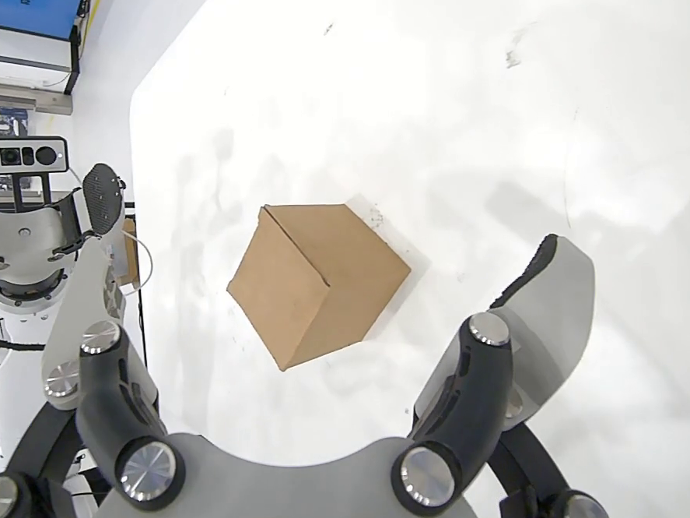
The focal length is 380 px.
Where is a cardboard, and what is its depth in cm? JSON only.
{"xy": [313, 281], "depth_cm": 22.1}
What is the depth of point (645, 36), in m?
0.154
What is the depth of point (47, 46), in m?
3.519
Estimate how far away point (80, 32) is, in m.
3.539
